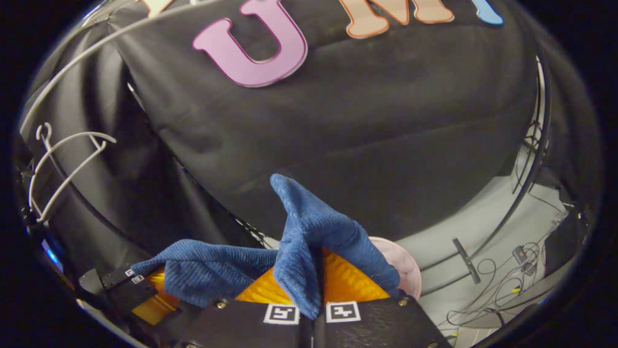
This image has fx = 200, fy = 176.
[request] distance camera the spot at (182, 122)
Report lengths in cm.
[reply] I'd estimate 52.9 centimetres.
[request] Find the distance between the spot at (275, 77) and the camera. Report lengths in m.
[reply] 0.453 metres.
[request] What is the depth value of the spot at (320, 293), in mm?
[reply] The spot at (320, 293) sits about 85 millimetres away.
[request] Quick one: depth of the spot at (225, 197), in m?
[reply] It's about 0.724 metres away.
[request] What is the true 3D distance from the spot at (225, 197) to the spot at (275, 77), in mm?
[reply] The distance is about 534 millimetres.
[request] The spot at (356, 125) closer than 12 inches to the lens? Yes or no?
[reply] No.
